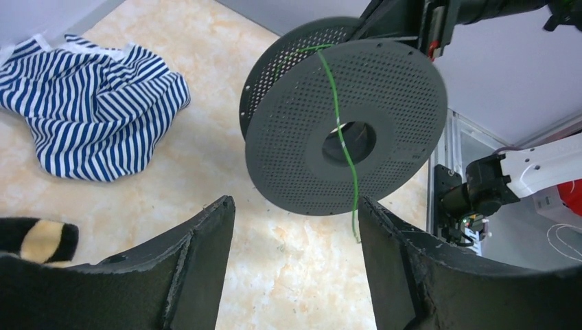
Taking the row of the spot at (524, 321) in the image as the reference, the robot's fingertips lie above it.
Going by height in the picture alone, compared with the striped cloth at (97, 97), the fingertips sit lower.
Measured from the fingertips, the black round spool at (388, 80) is 15.1 cm away.
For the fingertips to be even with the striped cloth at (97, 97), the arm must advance 24.3 cm.
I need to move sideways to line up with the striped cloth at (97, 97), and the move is 26.8 cm to the left.
